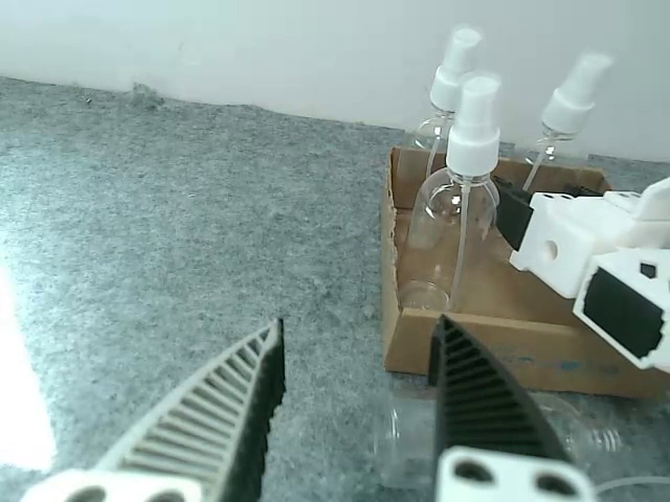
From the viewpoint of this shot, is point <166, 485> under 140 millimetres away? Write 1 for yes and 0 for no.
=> 1
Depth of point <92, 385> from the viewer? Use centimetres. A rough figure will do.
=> 25 centimetres.
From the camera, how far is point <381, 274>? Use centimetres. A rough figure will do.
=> 32 centimetres.
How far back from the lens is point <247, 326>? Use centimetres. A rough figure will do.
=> 28 centimetres.
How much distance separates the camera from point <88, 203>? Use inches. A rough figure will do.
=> 14 inches.
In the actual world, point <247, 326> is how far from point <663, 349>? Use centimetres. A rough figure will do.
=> 20 centimetres.
